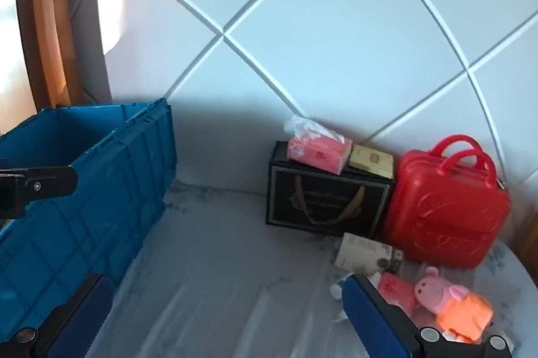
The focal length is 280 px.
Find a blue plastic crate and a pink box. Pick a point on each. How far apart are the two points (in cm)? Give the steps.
Blue plastic crate: at (120, 148), depth ≈ 43.9 cm
Pink box: at (325, 152), depth ≈ 52.1 cm
Offset in the image plane ≈ 36.9 cm
Depth offset = 52.1 − 43.9 = 8.2 cm
Straight-line distance = √(offset in the image plane² + depth offset²) = √(36.9² + 8.2²) = 37.8 cm
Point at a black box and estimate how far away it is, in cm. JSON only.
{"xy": [305, 197], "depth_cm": 60.4}
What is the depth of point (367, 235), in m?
0.609
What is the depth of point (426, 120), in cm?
53.5
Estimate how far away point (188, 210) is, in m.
0.751
